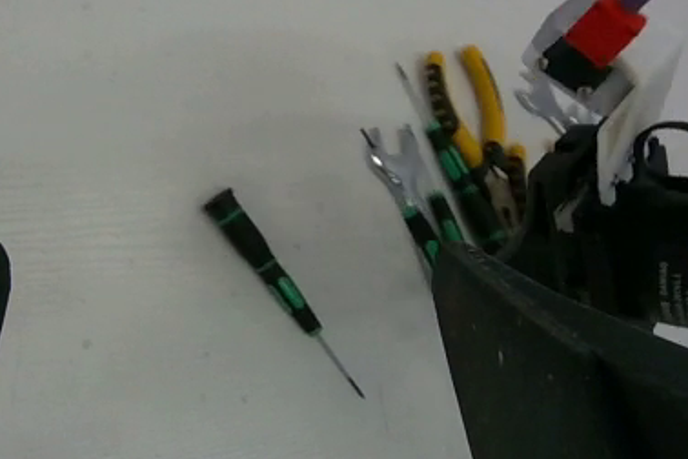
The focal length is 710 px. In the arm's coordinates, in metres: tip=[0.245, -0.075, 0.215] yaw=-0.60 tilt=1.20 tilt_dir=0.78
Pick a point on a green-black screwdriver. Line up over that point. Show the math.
Green-black screwdriver: at (224, 208)
Where the gripper would land: (41, 324)
Offset right in the picture ≈ 0.092 m
Offset up in the picture ≈ 0.064 m
Picture right, in the arm's axes = (cos(yaw), sin(yaw)) = (cos(-0.60), sin(-0.60)) = (0.825, -0.565)
Picture up, in the arm's axes = (-sin(yaw), cos(yaw)) = (0.565, 0.825)
Move = offset right × picture right + offset up × picture up = 0.092 × (0.825, -0.565) + 0.064 × (0.565, 0.825) = (0.112, 0.001) m
Goal = tip + move = (0.245, -0.075) + (0.112, 0.001) = (0.357, -0.074) m
Length of the move = √(0.112² + 0.001²) = 0.112 m
Lined up already (within 0.02 m)? 0.112 ≥ 0.02, so no
